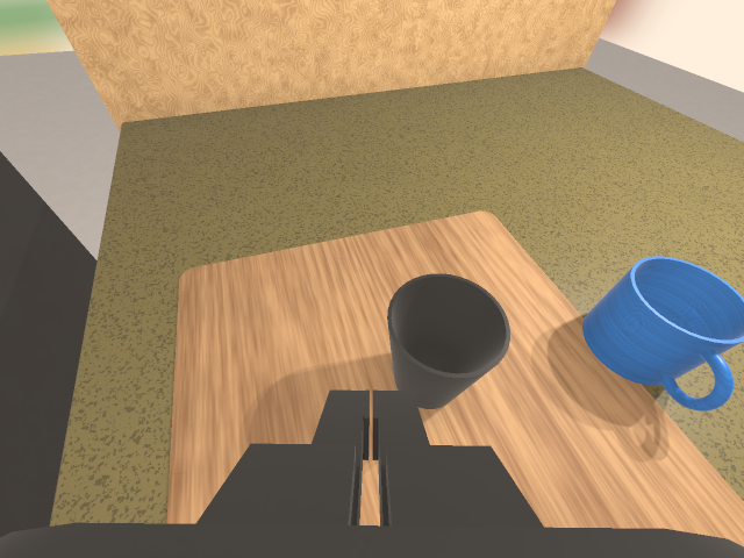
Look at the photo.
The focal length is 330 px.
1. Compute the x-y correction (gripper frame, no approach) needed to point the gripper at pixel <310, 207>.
left: 8.7 cm, up: 13.1 cm
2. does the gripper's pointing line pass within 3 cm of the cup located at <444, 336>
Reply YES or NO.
NO
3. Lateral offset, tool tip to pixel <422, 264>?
right: 6.2 cm
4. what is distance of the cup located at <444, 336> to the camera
30.7 cm
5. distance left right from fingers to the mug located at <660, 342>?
right: 23.9 cm
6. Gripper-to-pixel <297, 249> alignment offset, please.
left: 9.4 cm, up: 6.9 cm
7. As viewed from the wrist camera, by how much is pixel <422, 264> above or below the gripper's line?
up: 5.0 cm
